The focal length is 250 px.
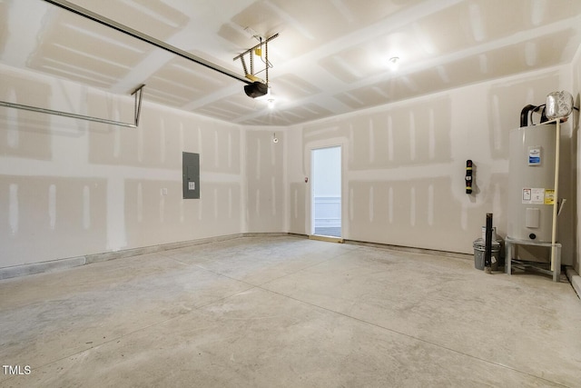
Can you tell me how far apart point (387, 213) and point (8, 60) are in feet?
20.2

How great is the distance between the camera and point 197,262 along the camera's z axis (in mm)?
4020

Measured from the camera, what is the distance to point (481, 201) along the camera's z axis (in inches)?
157

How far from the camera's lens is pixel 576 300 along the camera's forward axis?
2.49 metres

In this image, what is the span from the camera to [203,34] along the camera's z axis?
265 cm

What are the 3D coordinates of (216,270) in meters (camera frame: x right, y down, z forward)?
(-1.06, 1.10, 3.58)

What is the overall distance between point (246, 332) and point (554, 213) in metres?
3.74

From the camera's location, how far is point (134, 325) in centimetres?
206

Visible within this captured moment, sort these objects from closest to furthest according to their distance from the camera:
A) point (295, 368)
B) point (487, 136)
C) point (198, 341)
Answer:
1. point (295, 368)
2. point (198, 341)
3. point (487, 136)

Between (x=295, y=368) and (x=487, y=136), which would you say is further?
(x=487, y=136)

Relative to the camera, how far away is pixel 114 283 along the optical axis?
120 inches

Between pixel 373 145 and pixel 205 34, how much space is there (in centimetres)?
363

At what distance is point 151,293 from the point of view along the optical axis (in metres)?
2.76

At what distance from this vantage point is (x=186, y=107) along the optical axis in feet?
16.3

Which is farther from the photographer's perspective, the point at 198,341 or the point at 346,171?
the point at 346,171

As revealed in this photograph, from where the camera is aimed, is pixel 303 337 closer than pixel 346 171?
Yes

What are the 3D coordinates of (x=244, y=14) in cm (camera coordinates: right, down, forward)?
(-43, -169, 235)

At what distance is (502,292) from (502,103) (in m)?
2.85

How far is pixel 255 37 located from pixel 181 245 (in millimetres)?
4109

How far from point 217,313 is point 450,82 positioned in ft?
14.9

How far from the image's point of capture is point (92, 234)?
401cm

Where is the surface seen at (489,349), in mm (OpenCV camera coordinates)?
(1376, 1072, 1720)

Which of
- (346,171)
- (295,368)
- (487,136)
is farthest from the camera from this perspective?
(346,171)
